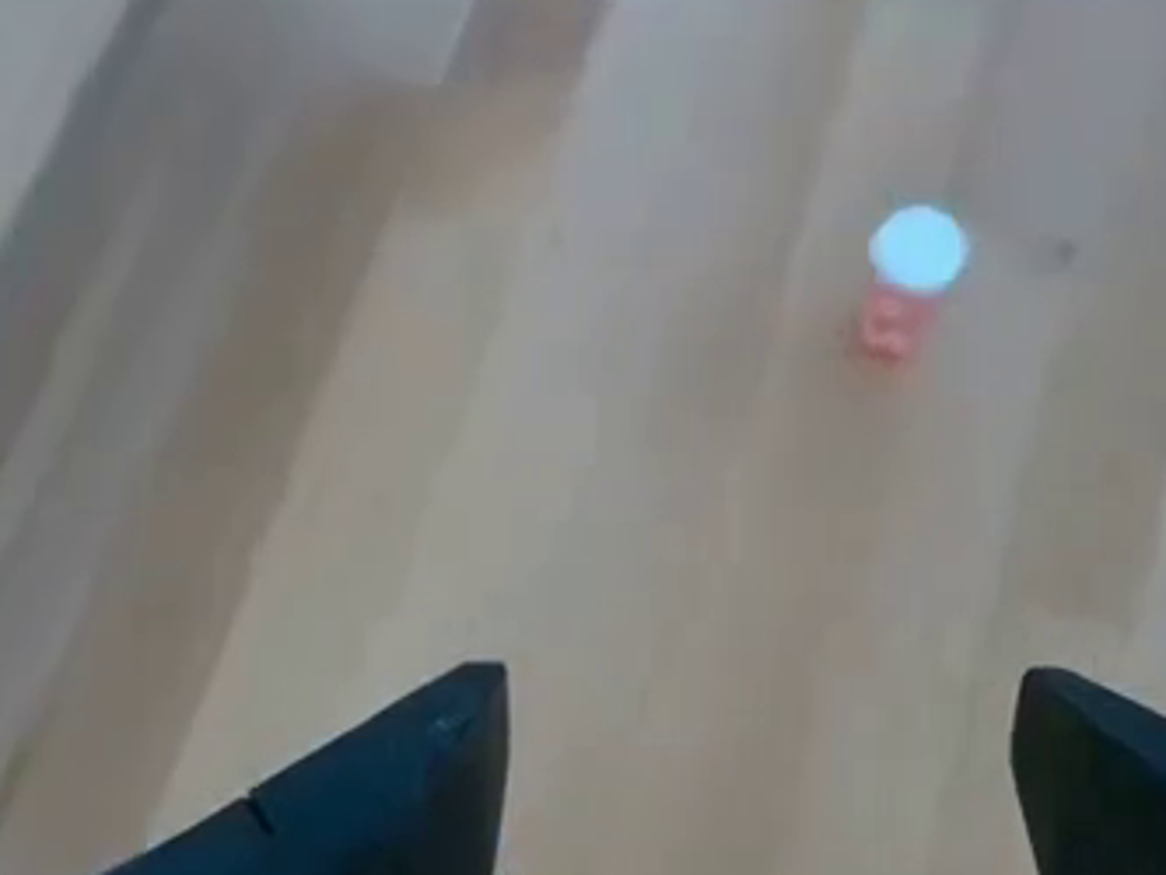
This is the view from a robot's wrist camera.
Query: What's the minimum gripper opening that fits around the white cap?
A: 0.027 m
B: 0.059 m
Result: A
Query: From the camera, how far is the white cap?
A: 0.736 m
B: 0.341 m
C: 1.586 m
Result: B
